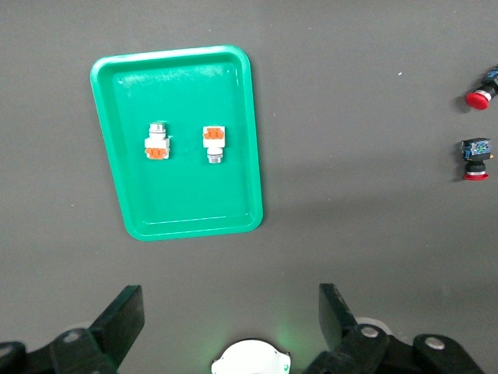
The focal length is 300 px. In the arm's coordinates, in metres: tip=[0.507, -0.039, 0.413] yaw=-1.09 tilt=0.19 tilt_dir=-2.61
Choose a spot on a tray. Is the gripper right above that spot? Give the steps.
Tray: at (186, 210)
Spot straight below the gripper: (243, 161)
Gap right in the image ≈ -0.115 m
Gap up in the image ≈ -0.097 m
Image right, in the arm's axes = (cos(yaw), sin(yaw)) = (cos(-1.09), sin(-1.09)) = (0.462, -0.887)
Image up, in the arm's axes = (-sin(yaw), cos(yaw)) = (0.887, 0.462)
Move = gap right * image right + gap up * image up = -0.115 * (0.462, -0.887) + (-0.097) * (0.887, 0.462) = (-0.139, 0.057) m
New position = tip + move = (0.507, -0.039) + (-0.139, 0.057) = (0.368, 0.018) m
Distance to move = sqrt((-0.139)^2 + 0.057^2) = 0.150 m
Lined up (within 0.02 m)? 0.150 >= 0.02, so no
